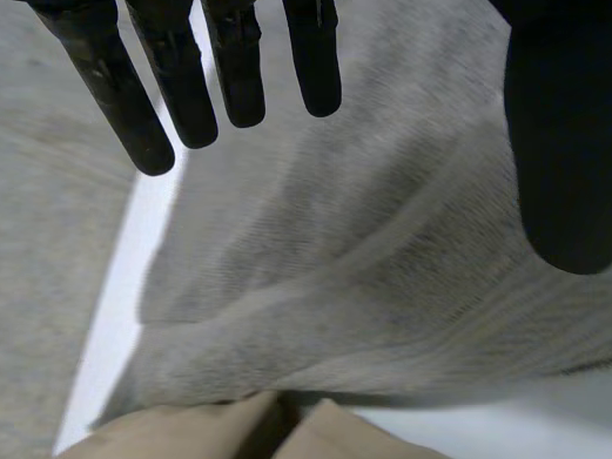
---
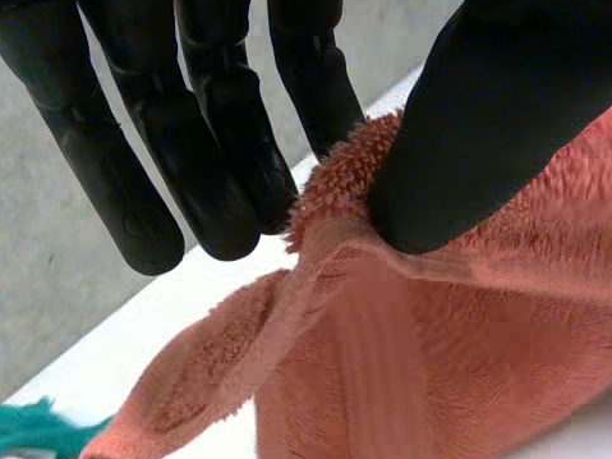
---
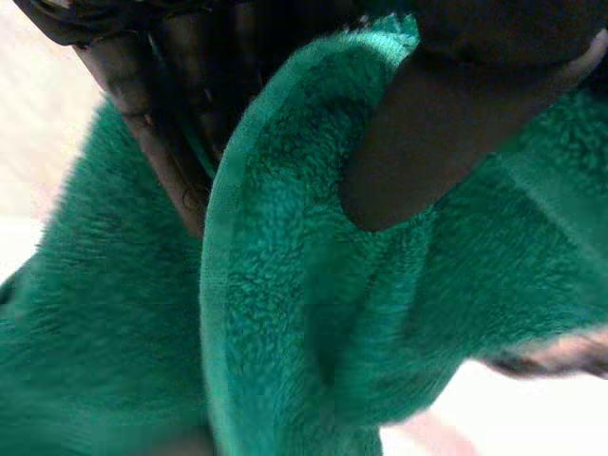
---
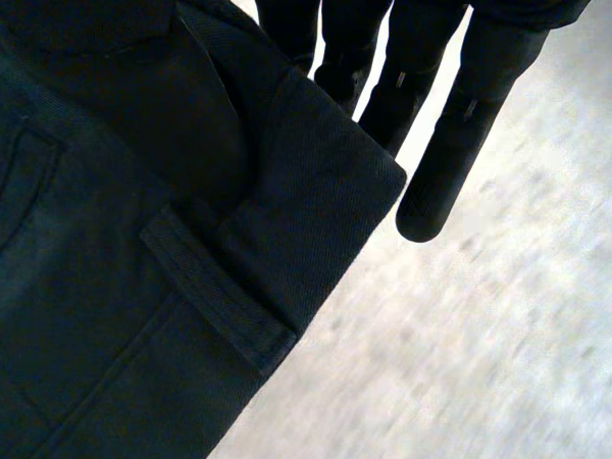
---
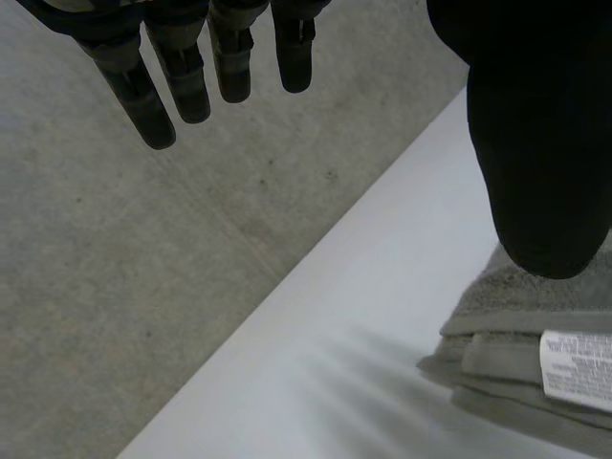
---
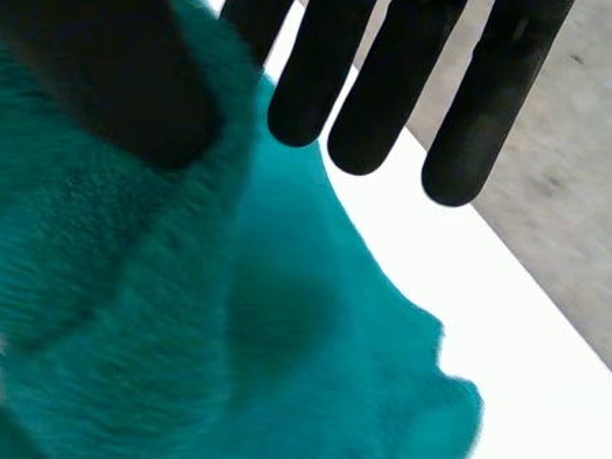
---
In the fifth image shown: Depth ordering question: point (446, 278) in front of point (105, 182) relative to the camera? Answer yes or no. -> Yes
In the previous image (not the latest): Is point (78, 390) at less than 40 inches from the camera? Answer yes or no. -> Yes
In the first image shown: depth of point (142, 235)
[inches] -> Around 20.5 inches.
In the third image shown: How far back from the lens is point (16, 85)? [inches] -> Roughly 19.0 inches.
